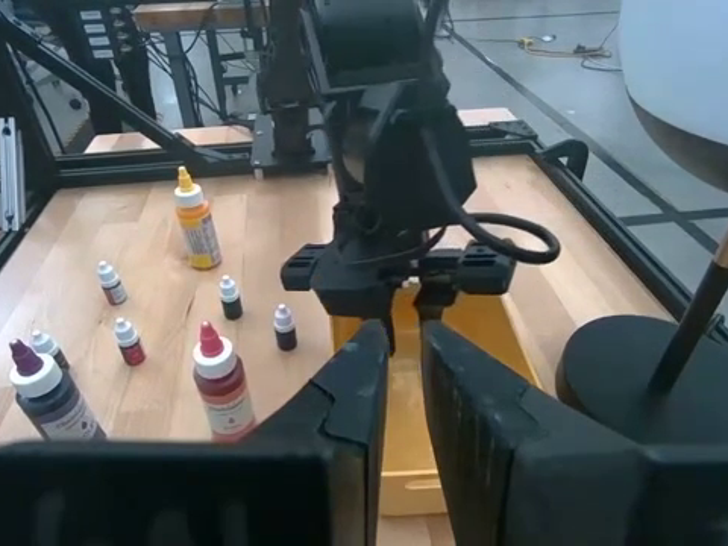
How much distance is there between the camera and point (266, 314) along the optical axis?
19.61 inches

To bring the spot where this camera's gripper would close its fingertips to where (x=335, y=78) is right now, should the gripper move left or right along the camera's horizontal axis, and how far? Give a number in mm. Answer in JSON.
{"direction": "left", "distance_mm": 26}

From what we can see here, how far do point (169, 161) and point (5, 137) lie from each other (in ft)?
0.676

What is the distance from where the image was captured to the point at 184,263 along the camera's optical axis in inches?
22.22

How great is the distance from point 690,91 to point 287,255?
0.427 metres

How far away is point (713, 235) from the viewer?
2.096 m

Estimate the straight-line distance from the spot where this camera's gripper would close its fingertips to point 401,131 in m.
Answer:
0.176

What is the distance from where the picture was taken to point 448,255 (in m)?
0.361

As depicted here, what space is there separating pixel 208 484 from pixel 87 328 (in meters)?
0.524

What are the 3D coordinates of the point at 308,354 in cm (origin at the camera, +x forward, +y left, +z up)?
(45.6, 5.2, -7.5)

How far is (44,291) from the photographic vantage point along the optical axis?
528 millimetres

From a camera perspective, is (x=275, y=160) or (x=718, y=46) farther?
(x=275, y=160)

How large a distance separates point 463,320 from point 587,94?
3586 mm

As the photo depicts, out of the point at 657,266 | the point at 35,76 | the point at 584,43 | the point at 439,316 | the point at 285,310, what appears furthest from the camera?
the point at 584,43

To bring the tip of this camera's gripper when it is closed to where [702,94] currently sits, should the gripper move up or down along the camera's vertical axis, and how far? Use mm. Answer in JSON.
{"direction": "up", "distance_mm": 103}

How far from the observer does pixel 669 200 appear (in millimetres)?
2326

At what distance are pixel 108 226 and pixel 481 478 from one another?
0.661m

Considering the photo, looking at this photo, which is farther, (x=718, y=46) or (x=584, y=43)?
(x=584, y=43)

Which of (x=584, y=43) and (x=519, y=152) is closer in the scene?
(x=519, y=152)

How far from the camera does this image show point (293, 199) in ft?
2.224

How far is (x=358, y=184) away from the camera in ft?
1.074

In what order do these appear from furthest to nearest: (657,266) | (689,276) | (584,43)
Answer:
(584,43)
(689,276)
(657,266)

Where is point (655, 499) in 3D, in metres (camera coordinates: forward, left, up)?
(0.036, -0.021, -0.016)

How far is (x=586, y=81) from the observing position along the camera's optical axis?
3.647m

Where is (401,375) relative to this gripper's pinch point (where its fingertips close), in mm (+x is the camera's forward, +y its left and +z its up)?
(324, -24, -72)

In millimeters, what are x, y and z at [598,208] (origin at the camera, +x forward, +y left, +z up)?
(626, -297, 82)

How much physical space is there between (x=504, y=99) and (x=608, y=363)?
3.285m
